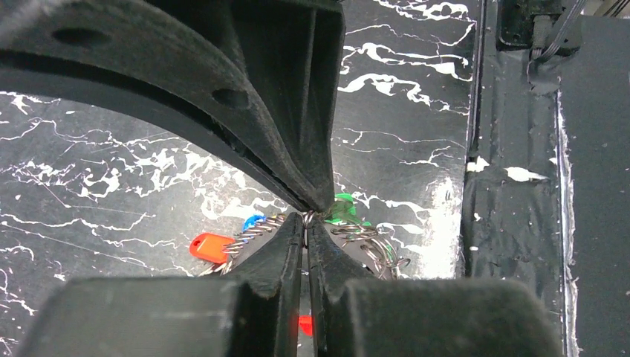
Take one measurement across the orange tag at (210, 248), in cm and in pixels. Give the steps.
True span ≈ 2.1 cm
Edge pixels: (207, 259), (215, 234)
Apparent span = √((215 − 207)² + (259 − 234)²) = 26 px
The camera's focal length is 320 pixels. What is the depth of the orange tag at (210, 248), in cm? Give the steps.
Depth = focal length × true span / apparent span = 320 × 2.1 / 26 = 25.8 cm
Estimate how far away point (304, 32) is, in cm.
10.0
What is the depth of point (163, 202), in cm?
29.3
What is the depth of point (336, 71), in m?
0.120
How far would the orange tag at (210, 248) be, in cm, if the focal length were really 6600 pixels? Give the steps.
Depth = focal length × true span / apparent span = 6600 × 2.1 / 26 = 533.1 cm
